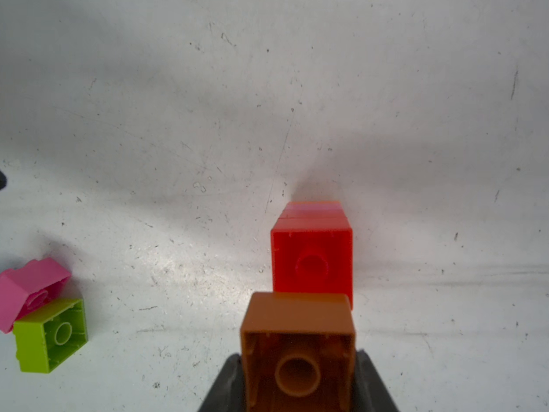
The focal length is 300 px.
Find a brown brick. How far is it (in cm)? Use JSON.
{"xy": [298, 364], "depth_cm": 8.9}
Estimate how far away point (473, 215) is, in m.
0.179
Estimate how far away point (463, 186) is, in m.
0.177
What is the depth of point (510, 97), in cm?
16.9
